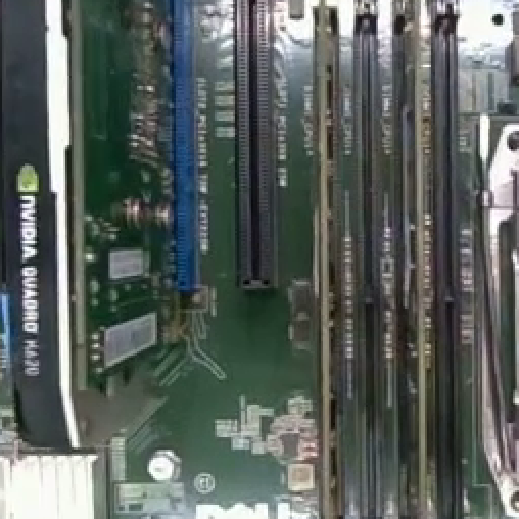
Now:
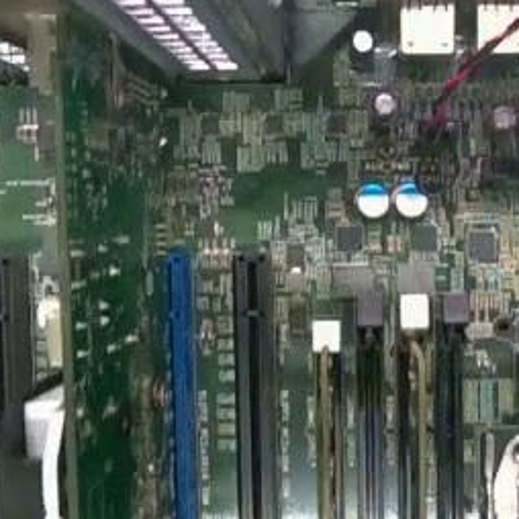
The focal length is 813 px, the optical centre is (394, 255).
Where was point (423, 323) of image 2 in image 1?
out of view
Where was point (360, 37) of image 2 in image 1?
out of view
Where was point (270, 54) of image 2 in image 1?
out of view
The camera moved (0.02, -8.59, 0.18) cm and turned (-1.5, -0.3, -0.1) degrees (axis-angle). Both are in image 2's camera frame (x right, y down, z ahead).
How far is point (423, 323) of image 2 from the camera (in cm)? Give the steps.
In image 1: out of view, so can't triangulate
Depth ~ 18.8 cm
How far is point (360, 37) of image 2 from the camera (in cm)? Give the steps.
In image 1: out of view, so can't triangulate
Depth ~ 19.3 cm
